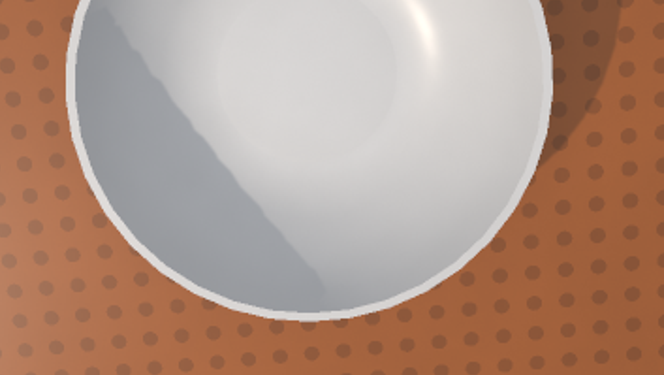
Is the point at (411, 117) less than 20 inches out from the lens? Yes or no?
yes

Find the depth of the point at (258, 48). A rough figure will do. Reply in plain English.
The image puts the point at (258, 48) at a depth of 14 inches.

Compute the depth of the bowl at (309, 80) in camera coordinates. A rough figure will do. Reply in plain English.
Seen from the camera, the bowl at (309, 80) lies at a depth of 14 inches.

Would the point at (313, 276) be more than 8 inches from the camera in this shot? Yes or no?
yes

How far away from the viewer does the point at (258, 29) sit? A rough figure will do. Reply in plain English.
In camera coordinates, the point at (258, 29) has a depth of 13 inches.

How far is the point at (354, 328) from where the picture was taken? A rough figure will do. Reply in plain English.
As far as I can tell, the point at (354, 328) is 15 inches from the camera.

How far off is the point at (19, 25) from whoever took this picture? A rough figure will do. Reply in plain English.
The depth of the point at (19, 25) is 14 inches.

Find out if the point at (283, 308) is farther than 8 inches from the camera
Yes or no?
yes

